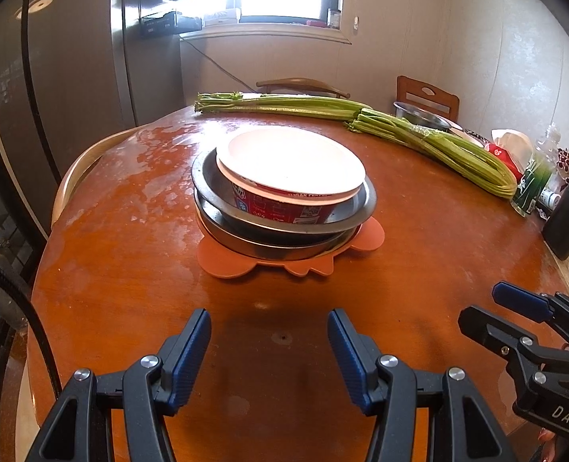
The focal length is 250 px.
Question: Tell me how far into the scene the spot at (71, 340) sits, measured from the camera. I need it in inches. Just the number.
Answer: 5.0

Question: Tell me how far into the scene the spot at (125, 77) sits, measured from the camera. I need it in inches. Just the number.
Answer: 23.0

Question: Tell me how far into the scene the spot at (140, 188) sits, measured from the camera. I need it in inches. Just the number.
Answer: 10.9

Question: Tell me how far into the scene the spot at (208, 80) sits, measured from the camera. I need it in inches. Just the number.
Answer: 44.5

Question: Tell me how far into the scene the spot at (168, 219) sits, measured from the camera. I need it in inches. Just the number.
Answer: 9.3

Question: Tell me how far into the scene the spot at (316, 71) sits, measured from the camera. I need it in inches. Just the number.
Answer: 44.9

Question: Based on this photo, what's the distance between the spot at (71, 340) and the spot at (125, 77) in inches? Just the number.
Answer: 33.8

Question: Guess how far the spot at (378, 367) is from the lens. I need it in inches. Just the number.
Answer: 2.8

